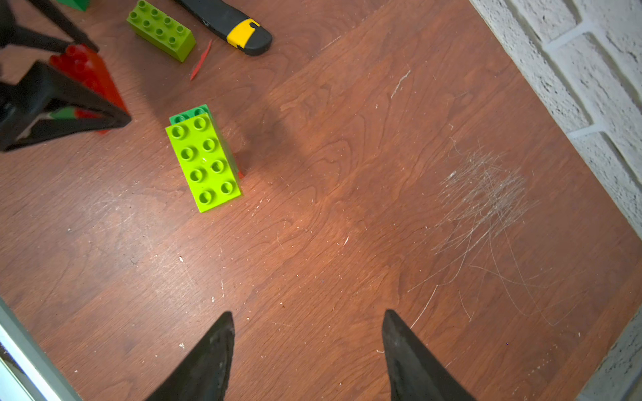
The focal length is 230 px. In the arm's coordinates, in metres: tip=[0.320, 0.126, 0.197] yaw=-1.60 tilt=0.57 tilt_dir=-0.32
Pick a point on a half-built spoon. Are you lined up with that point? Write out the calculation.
Half-built spoon: pixel (203, 162)
Going straight down, the gripper lands at: (284, 252)
Error right in the picture: about -0.066 m
Error up in the picture: about 0.079 m
Picture right, in the arm's axes = (cos(yaw), sin(yaw)) = (cos(-1.60), sin(-1.60)) = (-0.029, -1.000)
Picture up, in the arm's axes = (-sin(yaw), cos(yaw)) = (1.000, -0.029)
Move = error right * picture right + error up * picture up = -0.066 * (-0.029, -1.000) + 0.079 * (1.000, -0.029) = (0.081, 0.064) m
New position = tip + move = (0.320, 0.126) + (0.081, 0.064) = (0.401, 0.190) m
Length of the move = sqrt(0.081^2 + 0.064^2) = 0.103 m
Lined up (within 0.02 m)? 0.103 >= 0.02, so no
